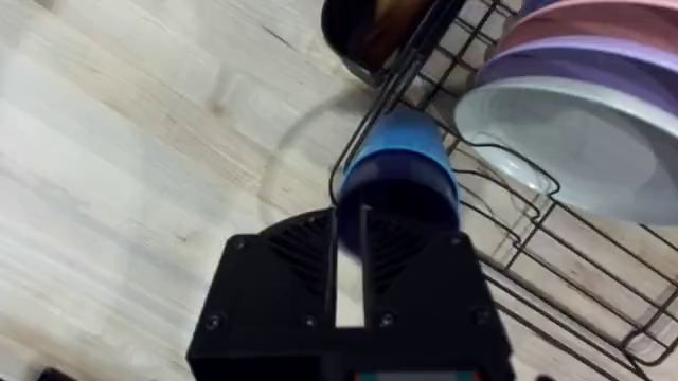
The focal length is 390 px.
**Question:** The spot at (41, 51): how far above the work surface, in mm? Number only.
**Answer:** 0

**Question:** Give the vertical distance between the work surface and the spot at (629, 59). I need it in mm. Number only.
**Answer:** 157

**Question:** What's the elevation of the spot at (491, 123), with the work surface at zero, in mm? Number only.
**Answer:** 42

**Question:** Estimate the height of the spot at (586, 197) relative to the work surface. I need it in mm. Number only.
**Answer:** 42

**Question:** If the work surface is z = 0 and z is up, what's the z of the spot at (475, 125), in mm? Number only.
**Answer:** 36

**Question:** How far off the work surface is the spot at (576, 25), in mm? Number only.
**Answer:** 134

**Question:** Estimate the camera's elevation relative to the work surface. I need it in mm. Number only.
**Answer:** 360

